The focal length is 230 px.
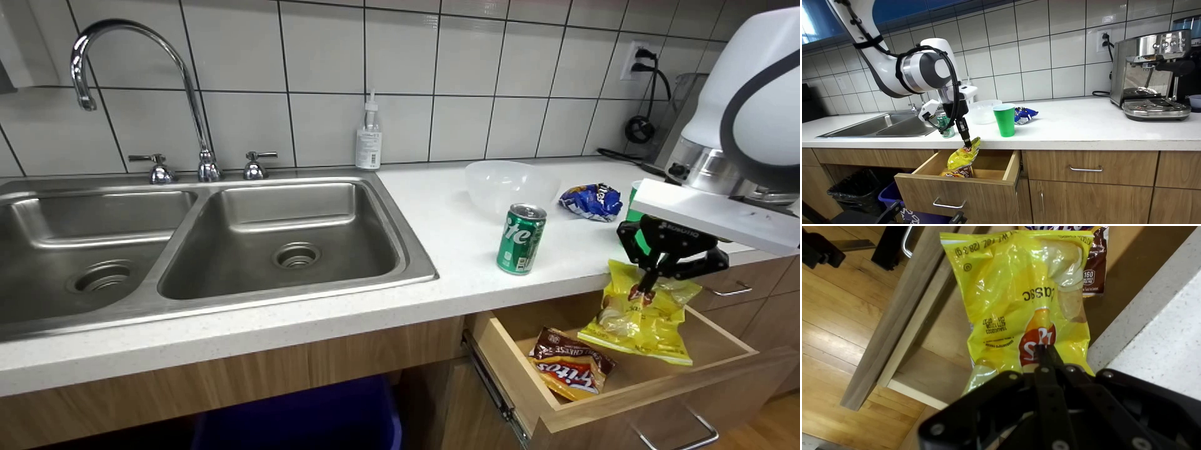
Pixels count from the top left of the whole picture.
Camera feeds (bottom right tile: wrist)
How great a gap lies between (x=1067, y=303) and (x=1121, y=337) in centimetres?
6.5

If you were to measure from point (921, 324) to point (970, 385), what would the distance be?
0.302ft

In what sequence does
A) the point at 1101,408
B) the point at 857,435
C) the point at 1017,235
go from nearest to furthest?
the point at 1101,408 < the point at 1017,235 < the point at 857,435

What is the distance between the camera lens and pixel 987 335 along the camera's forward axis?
17.3cm

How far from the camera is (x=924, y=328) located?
0.327 meters

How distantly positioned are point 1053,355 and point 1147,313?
3.72 inches

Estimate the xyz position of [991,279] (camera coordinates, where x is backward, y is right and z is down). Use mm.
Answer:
(-159, -8, -41)

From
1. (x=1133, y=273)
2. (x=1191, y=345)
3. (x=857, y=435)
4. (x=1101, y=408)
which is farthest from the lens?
(x=857, y=435)

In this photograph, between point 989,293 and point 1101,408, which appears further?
point 989,293

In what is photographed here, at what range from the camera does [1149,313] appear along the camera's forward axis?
182 mm

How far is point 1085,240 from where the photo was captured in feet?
0.531

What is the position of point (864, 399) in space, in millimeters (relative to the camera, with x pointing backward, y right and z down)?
(-241, -146, 65)

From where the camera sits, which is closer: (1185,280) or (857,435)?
(1185,280)

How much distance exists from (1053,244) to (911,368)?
0.738ft

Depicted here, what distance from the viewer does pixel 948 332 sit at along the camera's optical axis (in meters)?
0.334

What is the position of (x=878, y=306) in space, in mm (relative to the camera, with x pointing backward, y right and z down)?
(-1032, -562, -140)

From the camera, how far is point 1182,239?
28.2 centimetres

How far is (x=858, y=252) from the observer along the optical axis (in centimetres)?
92.8

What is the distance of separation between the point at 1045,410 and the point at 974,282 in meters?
0.106

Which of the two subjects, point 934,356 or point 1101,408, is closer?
point 1101,408

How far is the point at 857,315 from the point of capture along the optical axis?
1.045 m

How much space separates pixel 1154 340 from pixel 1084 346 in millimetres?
60

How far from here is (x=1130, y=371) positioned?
193 millimetres
